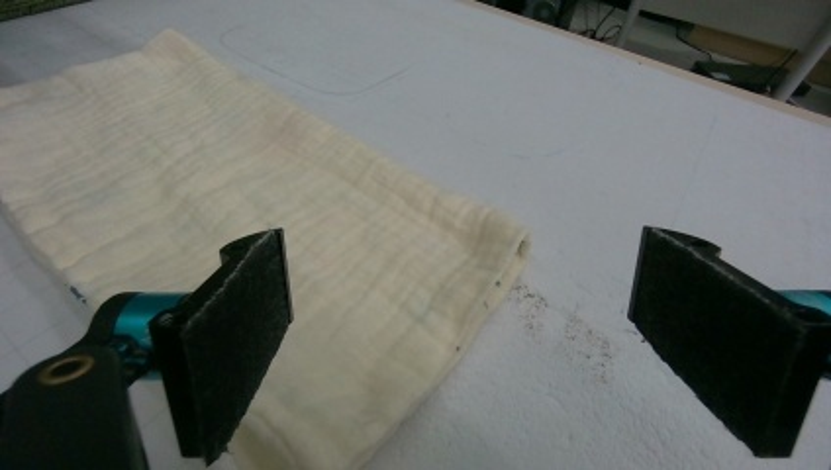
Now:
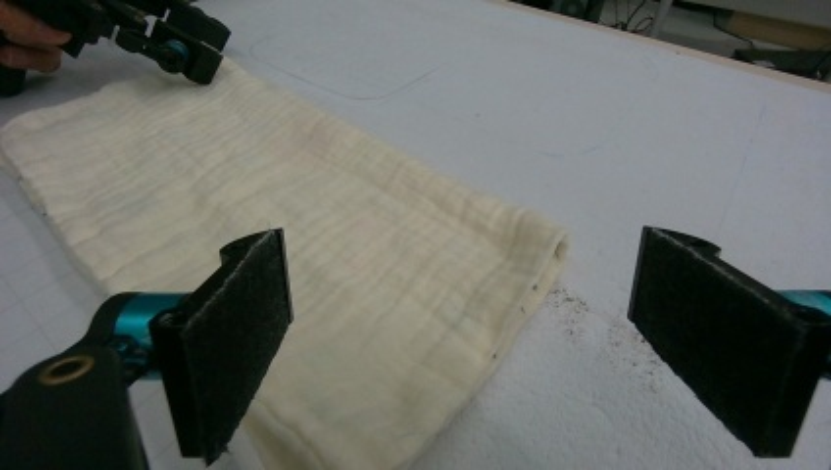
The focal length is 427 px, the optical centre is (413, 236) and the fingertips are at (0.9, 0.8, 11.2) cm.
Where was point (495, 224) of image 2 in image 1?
[462, 222]
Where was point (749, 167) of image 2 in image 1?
[700, 174]
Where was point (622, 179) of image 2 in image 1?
[583, 181]
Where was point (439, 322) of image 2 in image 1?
[406, 315]
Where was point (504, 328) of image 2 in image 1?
[468, 321]
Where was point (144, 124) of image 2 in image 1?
[107, 110]
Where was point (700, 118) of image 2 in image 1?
[658, 126]
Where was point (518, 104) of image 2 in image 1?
[487, 106]
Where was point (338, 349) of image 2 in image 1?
[306, 340]
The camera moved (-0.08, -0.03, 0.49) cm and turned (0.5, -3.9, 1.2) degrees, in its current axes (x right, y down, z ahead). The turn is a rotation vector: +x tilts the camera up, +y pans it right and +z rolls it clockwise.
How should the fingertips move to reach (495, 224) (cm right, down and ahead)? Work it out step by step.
Match in image 1: (462, 222)
Lens distortion: small
With the camera's turn undone = (462, 222) rotated by (-0.5, 3.9, -1.2) degrees = (491, 224)
Parallax in x = 491 - 495 = -4 px, too small to triangulate
Estimated depth ≈ 20.3 cm
Right of the camera = (x - centre x) · depth / focal length = (495 - 413) · 20.3 / 427 = 3.9 cm
Down from the camera = (y - centre y) · depth / focal length = (224 - 236) · 20.3 / 427 = -0.6 cm
Offset = (right, down, depth) - fingertips = (3.9, -0.6, 20.3) - (0.9, 0.8, 11.2) = (3.0, -1.4, 9.1) cm
Would the fingertips close on that exact spot? no
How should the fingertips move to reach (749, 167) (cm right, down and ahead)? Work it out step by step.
Match in image 1: (700, 174)
Lens distortion: small
With the camera's turn undone = (700, 174) rotated by (-0.5, 3.9, -1.2) degrees = (742, 168)
Parallax in x = 742 - 749 = -7 px, too small to triangulate
Estimated depth ≈ 24.0 cm
Right of the camera ≈ 19.1 cm
Down from the camera ≈ -3.9 cm
Offset = (right, down, depth) - fingertips = (19.1, -3.9, 24.0) - (0.9, 0.8, 11.2) = (18.2, -4.7, 12.8) cm
Would the fingertips close on that exact spot? no
